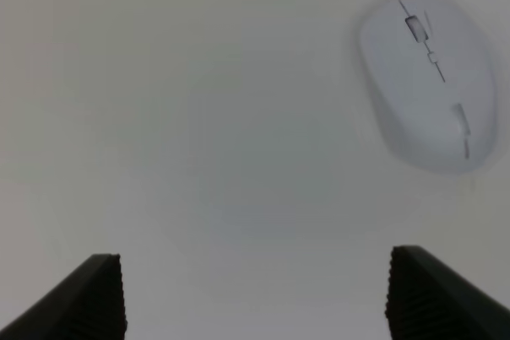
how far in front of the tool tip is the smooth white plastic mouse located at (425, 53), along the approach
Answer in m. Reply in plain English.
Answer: 0.168m in the pointing direction.
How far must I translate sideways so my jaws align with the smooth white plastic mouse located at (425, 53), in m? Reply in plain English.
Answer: Maybe 0.093m right.
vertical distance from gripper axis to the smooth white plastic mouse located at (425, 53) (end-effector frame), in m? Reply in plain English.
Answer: Should be 0.011m up.
